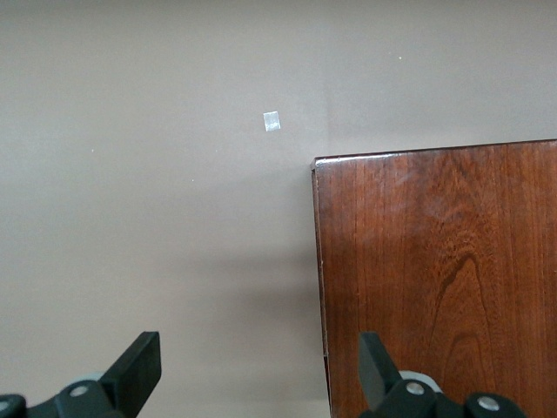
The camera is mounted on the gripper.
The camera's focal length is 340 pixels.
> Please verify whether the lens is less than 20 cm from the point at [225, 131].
no
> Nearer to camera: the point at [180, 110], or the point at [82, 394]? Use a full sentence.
In the depth comparison of the point at [180, 110] and the point at [82, 394], the closer one is the point at [82, 394].
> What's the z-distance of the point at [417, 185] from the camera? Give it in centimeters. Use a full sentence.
From the viewpoint of this photo, the point at [417, 185] is 35.1 cm away.
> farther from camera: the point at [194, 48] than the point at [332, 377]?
yes
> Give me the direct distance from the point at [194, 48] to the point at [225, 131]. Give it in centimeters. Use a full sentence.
Taking depth into account, the point at [194, 48] and the point at [225, 131] are 14.2 cm apart.
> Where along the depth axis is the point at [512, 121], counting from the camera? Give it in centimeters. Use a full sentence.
The point at [512, 121] sits 53.6 cm from the camera.
